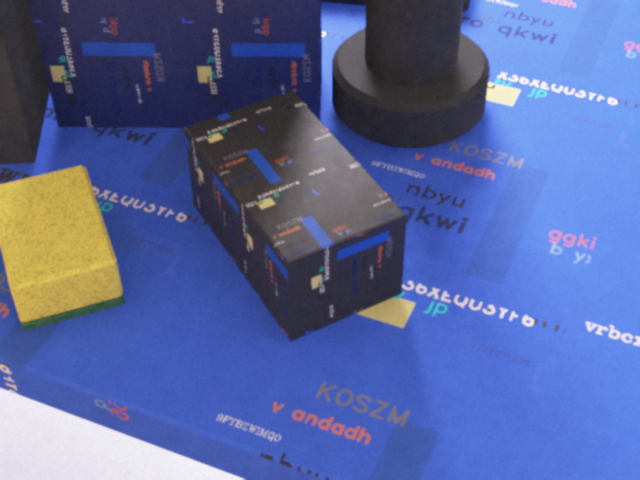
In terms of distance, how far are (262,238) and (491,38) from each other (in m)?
0.306

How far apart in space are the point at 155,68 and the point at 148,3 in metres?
0.046

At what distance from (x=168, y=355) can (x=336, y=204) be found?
0.387ft

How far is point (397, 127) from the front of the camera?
0.657 m

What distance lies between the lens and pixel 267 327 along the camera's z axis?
1.856ft

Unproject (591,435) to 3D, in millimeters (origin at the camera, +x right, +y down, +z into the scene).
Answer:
(132, 95, 514)

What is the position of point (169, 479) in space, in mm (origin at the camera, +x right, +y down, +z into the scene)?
(-172, 273, 1207)

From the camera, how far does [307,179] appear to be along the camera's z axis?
559mm

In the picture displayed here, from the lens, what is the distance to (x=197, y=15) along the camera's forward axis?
62.9cm

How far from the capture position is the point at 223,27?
634 millimetres

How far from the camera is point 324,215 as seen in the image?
1.769 ft

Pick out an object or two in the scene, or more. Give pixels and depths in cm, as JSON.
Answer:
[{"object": "box", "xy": [296, 213], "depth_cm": 54.0}]

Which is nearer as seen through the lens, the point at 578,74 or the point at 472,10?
the point at 578,74

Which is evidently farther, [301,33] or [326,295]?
[301,33]

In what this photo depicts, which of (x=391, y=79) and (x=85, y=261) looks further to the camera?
(x=391, y=79)

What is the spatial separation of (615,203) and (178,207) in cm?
26.2

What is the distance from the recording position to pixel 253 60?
65.0 centimetres

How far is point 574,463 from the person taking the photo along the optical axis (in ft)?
1.649
